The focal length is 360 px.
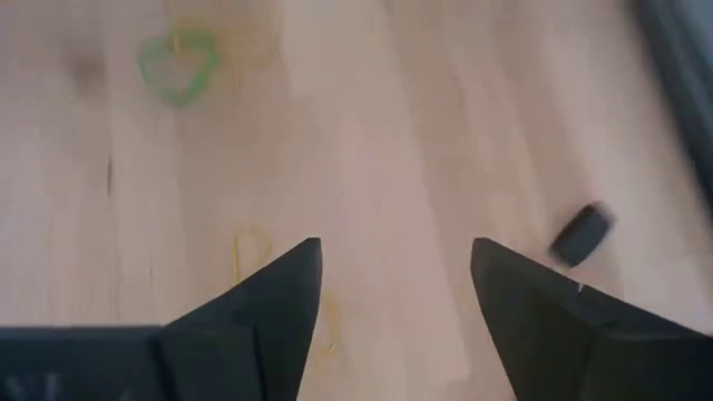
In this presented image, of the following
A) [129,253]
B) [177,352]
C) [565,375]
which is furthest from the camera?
[129,253]

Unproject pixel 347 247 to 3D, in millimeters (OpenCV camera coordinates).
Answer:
(-6, 37, 270)

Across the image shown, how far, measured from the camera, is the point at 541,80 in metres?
0.323

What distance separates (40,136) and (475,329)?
0.354 meters

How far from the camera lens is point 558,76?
32.6 cm

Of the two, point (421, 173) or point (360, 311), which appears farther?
point (421, 173)

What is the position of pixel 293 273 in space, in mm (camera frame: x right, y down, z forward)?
(-14, 17, 82)

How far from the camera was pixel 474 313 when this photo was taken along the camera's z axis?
0.268 m

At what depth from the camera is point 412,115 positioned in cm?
30.1

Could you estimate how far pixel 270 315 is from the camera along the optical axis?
0.067 metres

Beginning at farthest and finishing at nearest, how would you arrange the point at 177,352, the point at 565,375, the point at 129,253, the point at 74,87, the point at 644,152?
the point at 644,152
the point at 74,87
the point at 129,253
the point at 565,375
the point at 177,352

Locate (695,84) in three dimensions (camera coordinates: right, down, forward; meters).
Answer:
(0.308, -0.103, 0.323)

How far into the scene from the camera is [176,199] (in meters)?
0.265

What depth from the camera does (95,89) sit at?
0.912 feet

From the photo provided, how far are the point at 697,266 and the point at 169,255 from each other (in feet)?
1.373

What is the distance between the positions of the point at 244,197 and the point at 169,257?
6.7 centimetres

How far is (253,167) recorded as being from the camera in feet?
0.908

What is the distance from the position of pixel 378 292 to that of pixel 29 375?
241 mm

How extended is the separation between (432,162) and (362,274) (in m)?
0.107

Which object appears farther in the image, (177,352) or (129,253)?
(129,253)

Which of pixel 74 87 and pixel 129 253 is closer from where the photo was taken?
pixel 129 253

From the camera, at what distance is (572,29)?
34.1cm

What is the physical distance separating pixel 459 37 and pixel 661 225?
237mm
